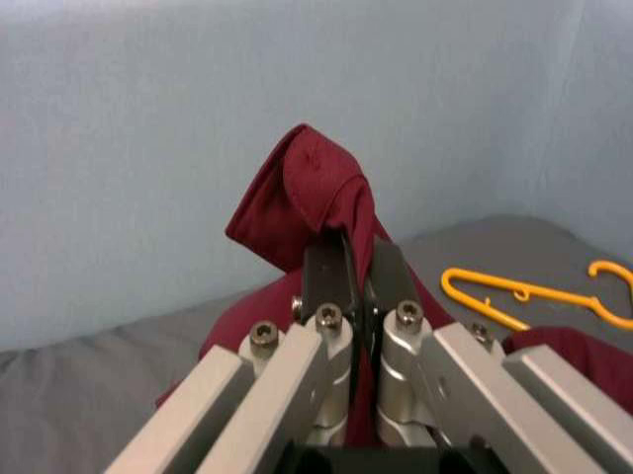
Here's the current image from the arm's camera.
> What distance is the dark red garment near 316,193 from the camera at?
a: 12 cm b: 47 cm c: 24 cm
a: 12 cm
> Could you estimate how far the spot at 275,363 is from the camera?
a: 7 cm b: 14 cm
a: 7 cm
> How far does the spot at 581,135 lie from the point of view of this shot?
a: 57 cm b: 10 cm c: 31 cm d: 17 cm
a: 57 cm
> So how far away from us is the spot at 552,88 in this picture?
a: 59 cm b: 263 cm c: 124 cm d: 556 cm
a: 59 cm
